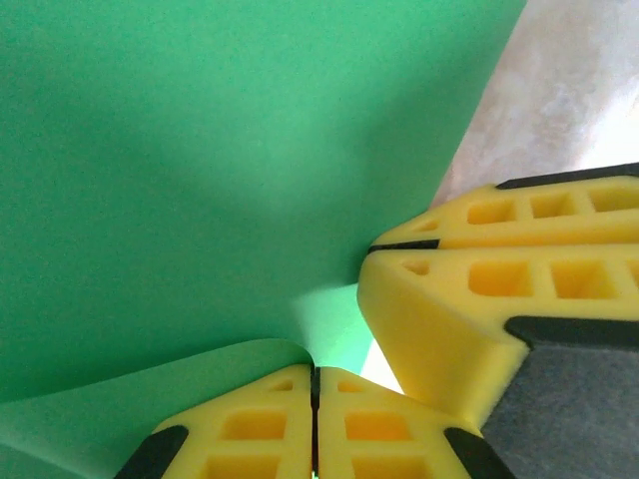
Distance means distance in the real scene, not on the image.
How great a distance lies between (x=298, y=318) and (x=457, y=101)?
0.063 meters

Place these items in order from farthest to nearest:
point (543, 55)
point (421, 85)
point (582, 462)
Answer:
point (543, 55) → point (421, 85) → point (582, 462)

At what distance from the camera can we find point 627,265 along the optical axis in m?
0.063

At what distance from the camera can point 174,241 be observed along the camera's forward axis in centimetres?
6.5

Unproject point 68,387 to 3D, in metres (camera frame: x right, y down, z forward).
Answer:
(-0.040, 0.024, 0.064)

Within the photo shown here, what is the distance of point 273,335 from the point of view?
8.5 centimetres

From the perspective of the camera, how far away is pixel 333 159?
0.077 m

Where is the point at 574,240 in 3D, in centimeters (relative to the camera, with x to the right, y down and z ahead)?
(5.0, 0.0, 7.4)

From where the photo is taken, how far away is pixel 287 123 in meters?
0.068

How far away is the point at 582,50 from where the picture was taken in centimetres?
11.6

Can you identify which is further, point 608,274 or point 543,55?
point 543,55

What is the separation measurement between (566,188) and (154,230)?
8.5 cm

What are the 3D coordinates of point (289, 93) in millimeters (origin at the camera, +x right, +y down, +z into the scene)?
(-4, -25, 66)

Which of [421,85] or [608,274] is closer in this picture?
[608,274]

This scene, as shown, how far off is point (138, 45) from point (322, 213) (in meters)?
0.043

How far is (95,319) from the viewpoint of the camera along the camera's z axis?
0.062 meters

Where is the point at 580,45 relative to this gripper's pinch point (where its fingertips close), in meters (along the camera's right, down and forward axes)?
(0.078, -0.093, 0.021)

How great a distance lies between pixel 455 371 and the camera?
6.5 centimetres

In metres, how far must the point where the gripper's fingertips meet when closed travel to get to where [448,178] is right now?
0.062

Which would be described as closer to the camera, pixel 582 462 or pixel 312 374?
pixel 582 462

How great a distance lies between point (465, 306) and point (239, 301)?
0.041 metres

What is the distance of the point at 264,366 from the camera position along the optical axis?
83mm

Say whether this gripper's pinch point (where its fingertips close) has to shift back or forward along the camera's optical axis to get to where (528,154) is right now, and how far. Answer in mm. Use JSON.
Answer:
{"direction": "forward", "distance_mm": 28}

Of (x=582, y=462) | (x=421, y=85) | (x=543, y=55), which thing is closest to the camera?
(x=582, y=462)

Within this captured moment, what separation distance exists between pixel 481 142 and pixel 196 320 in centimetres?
8.5

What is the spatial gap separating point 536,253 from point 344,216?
0.121 feet

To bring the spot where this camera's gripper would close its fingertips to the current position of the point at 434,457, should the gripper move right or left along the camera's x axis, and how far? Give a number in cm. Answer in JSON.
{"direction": "right", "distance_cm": 1.7}
